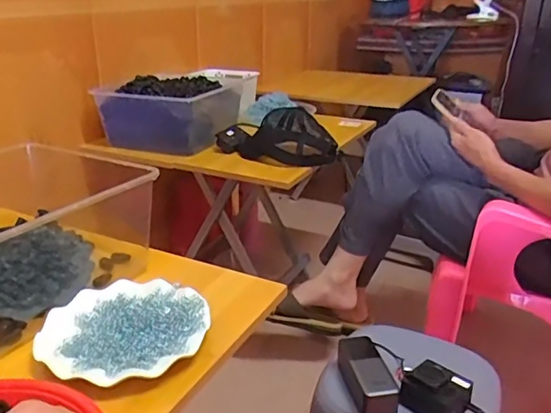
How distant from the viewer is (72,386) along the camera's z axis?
500mm

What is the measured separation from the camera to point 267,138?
1.256 metres

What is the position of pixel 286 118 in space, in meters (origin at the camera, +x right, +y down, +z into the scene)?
(0.027, -0.212, 1.262)

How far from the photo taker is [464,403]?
2.475ft

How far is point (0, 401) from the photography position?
486 mm

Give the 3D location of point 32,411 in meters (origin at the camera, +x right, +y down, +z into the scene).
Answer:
(-0.138, 0.116, 0.291)

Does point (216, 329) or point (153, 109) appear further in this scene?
point (153, 109)

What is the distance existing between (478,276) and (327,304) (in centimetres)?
37.7

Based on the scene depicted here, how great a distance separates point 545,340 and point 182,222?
1229mm

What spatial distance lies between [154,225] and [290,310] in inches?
27.03

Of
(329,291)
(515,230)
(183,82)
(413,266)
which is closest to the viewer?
(515,230)

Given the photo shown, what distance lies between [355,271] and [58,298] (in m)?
0.796

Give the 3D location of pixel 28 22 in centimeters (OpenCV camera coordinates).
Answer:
(-56.3, -41.9, 117.0)

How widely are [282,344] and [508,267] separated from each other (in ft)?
2.087

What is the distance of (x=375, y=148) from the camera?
112.4cm

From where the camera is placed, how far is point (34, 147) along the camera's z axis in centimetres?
83.4

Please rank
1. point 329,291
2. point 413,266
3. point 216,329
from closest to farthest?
1. point 216,329
2. point 329,291
3. point 413,266

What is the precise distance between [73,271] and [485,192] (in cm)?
85.8

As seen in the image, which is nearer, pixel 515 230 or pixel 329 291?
pixel 515 230

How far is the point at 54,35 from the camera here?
1.209 m

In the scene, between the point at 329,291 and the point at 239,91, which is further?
the point at 239,91

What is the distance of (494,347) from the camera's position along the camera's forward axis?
1710mm

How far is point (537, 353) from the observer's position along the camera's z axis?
168.2 centimetres
